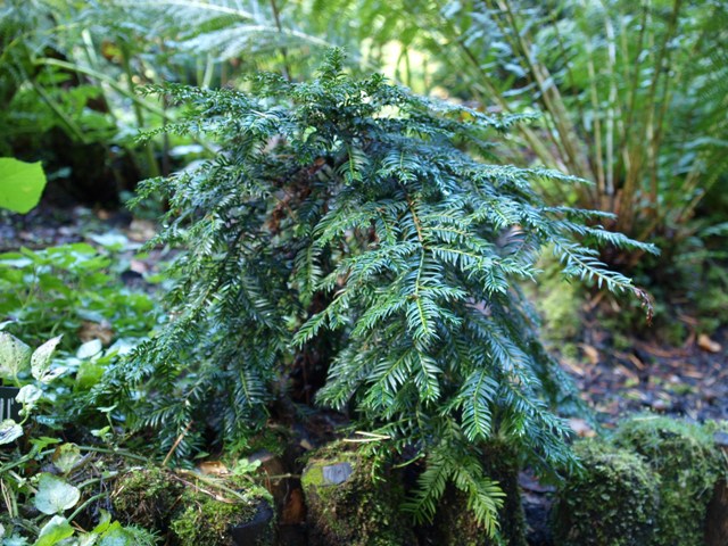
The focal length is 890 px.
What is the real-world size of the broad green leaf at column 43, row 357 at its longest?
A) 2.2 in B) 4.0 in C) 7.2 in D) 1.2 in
A
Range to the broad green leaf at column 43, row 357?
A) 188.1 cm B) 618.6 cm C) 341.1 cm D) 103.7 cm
D
